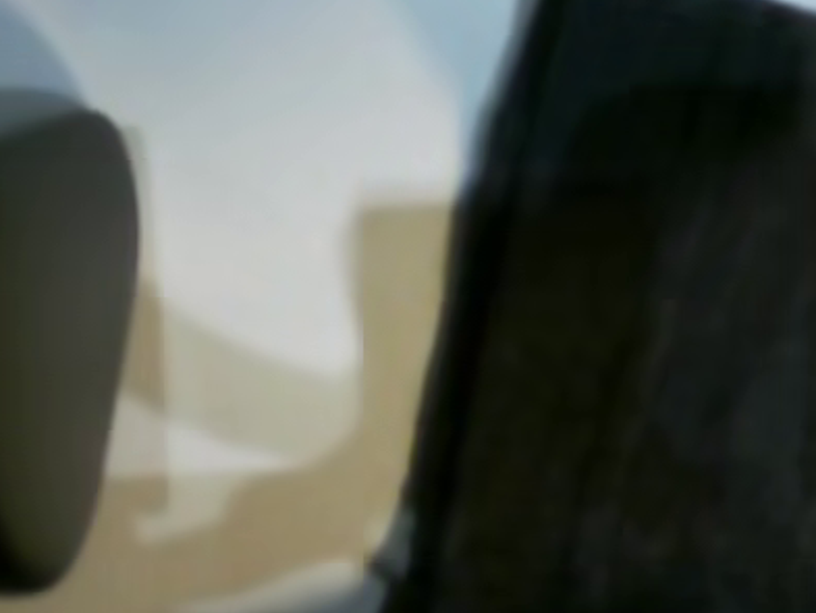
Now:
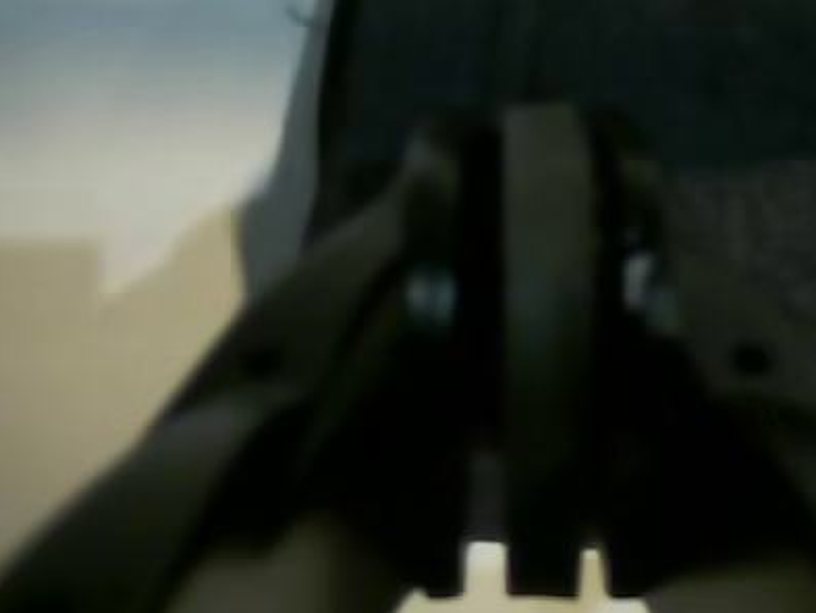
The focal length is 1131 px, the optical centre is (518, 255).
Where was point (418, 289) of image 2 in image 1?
on the gripper
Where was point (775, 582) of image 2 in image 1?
on the gripper
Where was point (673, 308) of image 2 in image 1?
on the gripper
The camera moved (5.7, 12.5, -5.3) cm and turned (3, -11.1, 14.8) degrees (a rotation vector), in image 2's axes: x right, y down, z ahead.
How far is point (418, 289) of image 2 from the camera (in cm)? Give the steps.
Same point in image 1: it moves with the camera, so can't triangulate
Depth by eye ≈ 9.4 cm
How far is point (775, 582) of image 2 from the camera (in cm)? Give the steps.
Same point in image 1: it moves with the camera, so can't triangulate
Depth by eye ≈ 7.6 cm
